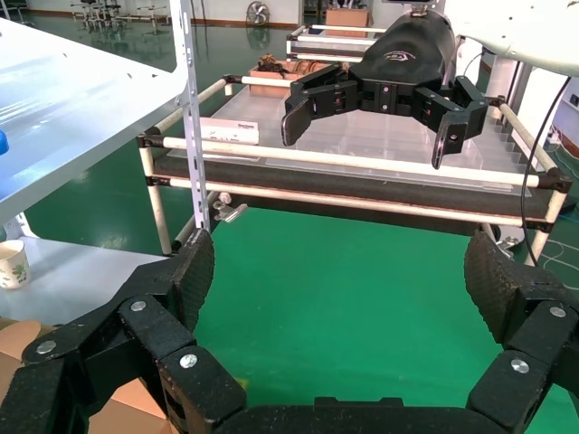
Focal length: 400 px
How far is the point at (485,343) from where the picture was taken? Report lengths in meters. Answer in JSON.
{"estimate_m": 0.585}
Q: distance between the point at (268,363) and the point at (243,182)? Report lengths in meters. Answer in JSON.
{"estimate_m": 0.683}
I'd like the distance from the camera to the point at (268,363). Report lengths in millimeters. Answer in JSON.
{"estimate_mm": 568}
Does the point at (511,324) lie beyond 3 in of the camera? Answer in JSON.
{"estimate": true}
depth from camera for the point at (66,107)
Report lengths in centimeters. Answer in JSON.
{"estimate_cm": 58.4}
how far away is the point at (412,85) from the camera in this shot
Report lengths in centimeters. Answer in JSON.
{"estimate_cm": 30.7}
